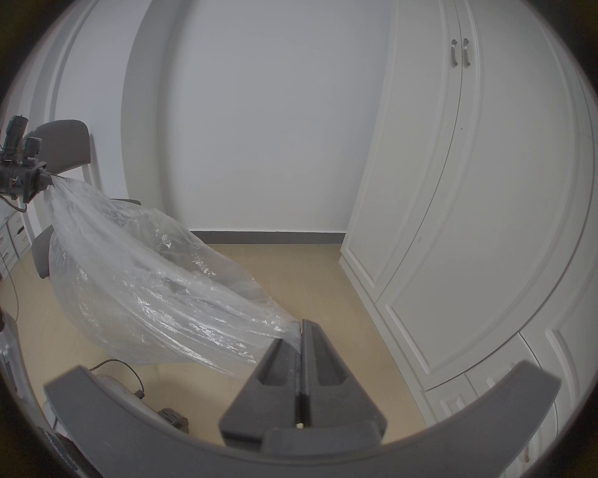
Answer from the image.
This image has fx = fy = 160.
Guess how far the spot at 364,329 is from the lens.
approximately 0.61 m
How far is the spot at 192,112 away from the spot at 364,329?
approximately 1.28 m
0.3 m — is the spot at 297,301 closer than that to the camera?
no
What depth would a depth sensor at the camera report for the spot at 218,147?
approximately 0.69 m
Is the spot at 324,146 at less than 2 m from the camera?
yes
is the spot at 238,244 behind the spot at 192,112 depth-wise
yes
